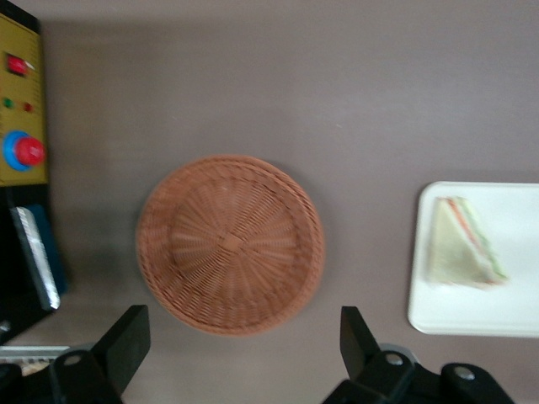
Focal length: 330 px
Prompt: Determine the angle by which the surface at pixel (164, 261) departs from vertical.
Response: 36 degrees

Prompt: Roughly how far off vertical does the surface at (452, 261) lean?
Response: 90 degrees

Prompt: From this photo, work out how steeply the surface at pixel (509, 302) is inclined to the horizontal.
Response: 0 degrees

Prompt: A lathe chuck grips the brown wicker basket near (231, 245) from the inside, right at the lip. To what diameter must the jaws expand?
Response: 10.8 inches

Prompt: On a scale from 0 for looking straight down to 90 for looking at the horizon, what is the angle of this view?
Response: 9 degrees

